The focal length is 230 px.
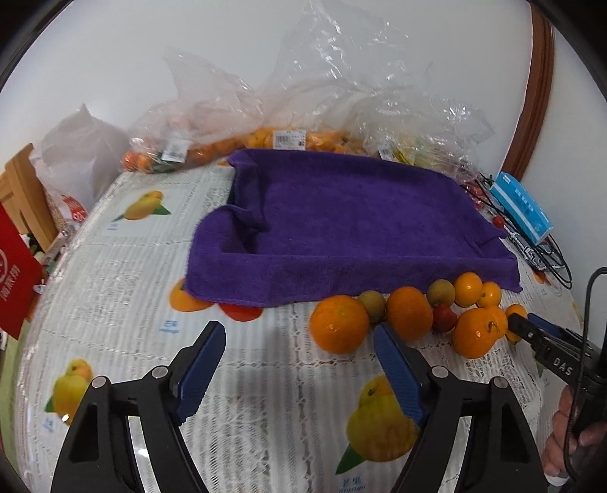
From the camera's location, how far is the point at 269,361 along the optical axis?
149 millimetres

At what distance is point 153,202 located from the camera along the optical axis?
255mm

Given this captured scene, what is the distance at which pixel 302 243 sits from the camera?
221mm

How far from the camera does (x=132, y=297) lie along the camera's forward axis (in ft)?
0.54

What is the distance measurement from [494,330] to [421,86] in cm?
50.3

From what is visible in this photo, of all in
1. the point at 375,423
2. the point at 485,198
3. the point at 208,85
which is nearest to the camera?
the point at 375,423

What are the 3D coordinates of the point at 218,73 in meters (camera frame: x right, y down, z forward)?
(-0.101, -0.236, 0.204)

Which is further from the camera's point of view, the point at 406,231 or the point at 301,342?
the point at 406,231

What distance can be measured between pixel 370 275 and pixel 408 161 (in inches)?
10.32

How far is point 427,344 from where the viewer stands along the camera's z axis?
0.539ft

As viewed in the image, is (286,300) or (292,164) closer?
(286,300)

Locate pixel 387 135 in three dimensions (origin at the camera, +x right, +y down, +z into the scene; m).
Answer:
(0.137, -0.199, 0.307)

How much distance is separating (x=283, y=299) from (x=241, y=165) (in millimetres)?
162

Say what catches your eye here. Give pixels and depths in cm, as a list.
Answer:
- large orange [339, 324]: 14.2 cm
- purple towel [353, 228]: 24.4 cm

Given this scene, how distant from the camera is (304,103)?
0.28 meters

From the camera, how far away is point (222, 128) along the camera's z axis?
0.854 feet

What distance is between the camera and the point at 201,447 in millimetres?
101
